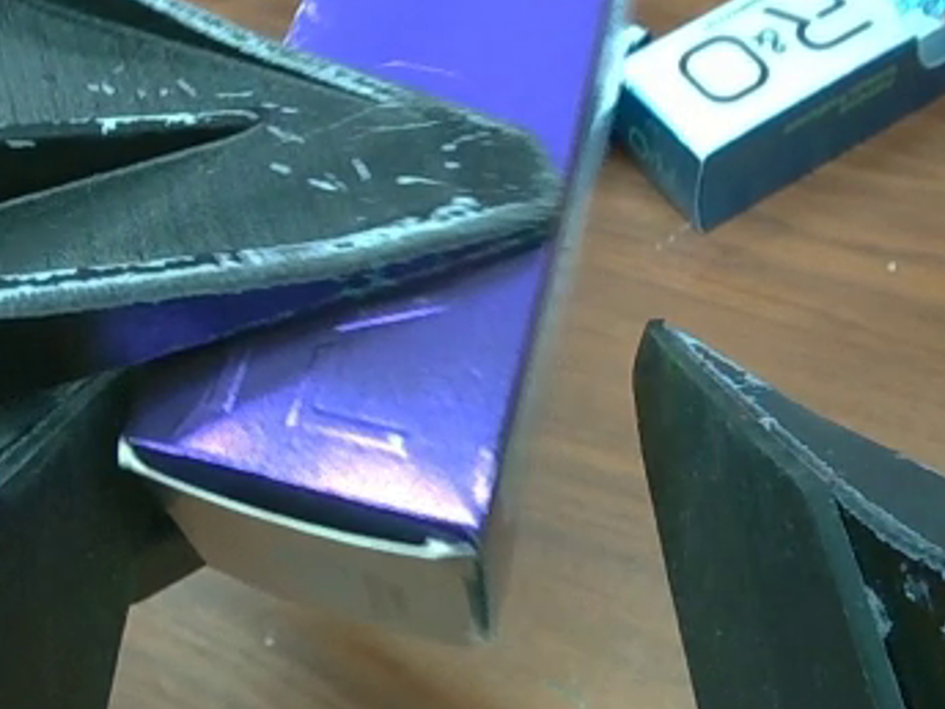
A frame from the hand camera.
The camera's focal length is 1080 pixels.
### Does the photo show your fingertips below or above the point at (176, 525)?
Above.

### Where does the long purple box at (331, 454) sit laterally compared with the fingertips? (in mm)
Left: 6 mm.

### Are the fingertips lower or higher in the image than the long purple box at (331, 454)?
Higher.

